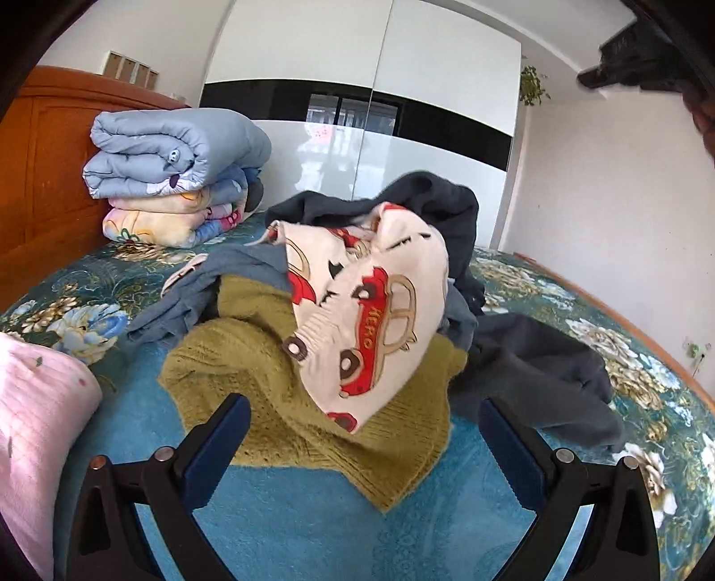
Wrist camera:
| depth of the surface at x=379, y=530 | 15.8 cm. |
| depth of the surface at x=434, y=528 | 16.0 cm. |
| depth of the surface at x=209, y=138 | 47.9 cm. |
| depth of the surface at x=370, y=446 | 20.8 cm. |
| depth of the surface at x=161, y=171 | 48.1 cm. |
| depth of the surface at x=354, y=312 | 21.3 cm. |
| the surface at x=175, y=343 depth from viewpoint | 28.2 cm. |
